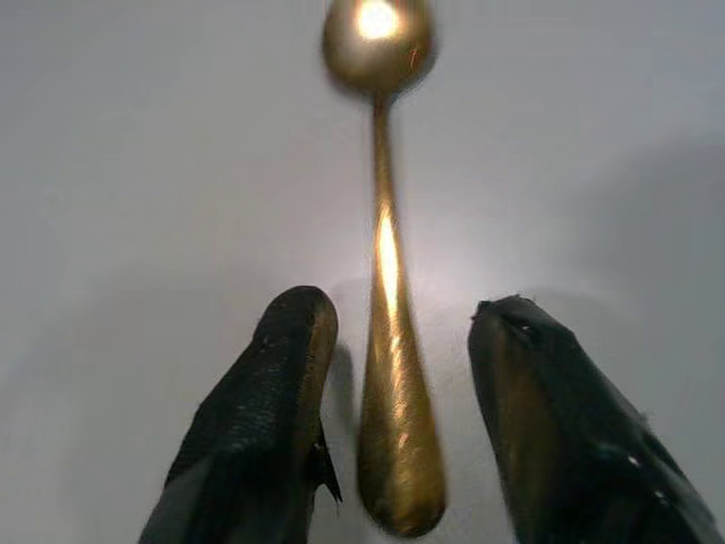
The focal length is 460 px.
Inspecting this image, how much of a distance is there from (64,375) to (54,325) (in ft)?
0.059

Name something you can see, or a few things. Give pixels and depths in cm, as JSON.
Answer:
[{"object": "gold spoon", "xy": [385, 296], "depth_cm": 11.9}]

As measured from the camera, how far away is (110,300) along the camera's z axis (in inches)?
5.48

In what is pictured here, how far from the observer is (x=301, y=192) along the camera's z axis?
5.46 inches

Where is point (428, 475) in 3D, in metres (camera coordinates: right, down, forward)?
(0.014, 0.043, 0.099)

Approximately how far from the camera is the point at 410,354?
111mm

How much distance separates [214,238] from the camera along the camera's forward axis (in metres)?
0.141

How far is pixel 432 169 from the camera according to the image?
13.4cm

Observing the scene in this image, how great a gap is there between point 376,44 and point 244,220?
71 millimetres

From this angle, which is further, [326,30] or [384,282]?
[326,30]

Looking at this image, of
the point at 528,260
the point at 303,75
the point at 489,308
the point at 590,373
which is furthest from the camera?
the point at 303,75

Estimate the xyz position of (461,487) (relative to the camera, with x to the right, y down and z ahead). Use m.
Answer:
(0.020, 0.045, 0.096)

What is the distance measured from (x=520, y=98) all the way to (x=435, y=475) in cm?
10.8

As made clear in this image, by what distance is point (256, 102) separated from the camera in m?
0.157

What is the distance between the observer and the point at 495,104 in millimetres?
139

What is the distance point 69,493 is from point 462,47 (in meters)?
0.169

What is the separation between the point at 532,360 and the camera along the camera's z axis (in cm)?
7.4
